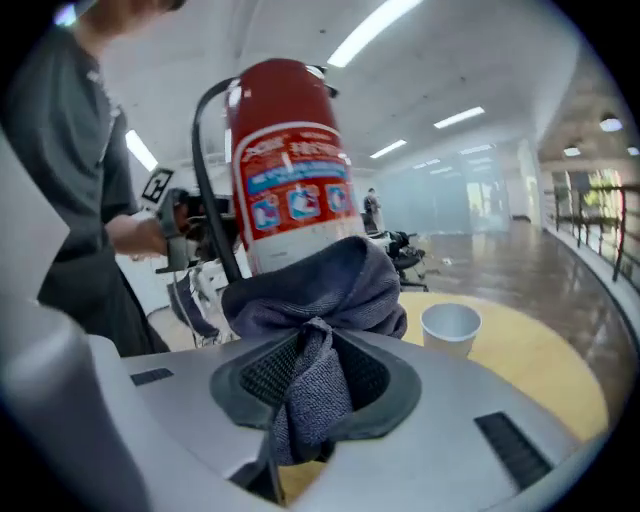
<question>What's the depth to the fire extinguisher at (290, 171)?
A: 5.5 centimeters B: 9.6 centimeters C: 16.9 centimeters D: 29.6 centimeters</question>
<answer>B</answer>
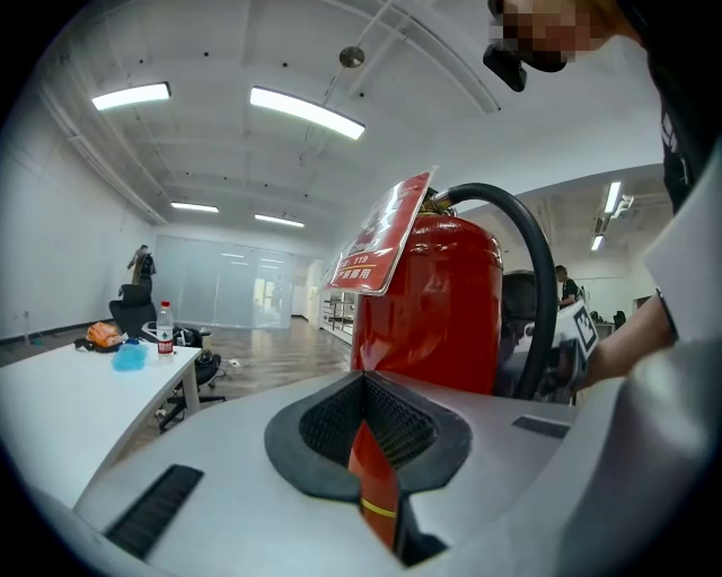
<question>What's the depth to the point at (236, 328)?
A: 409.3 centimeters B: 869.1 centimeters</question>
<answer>A</answer>
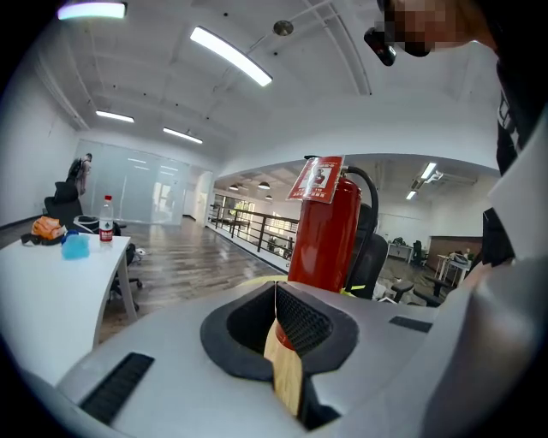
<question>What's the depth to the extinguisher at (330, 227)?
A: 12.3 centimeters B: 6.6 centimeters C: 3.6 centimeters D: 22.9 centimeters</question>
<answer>D</answer>
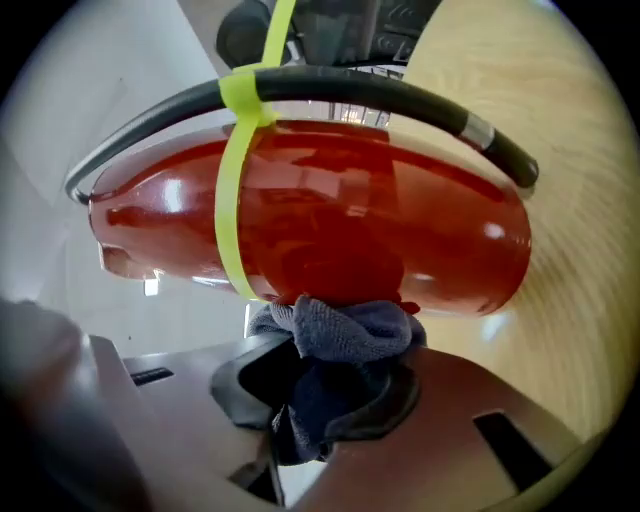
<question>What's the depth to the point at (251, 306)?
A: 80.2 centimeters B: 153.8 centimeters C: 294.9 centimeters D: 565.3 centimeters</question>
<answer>D</answer>
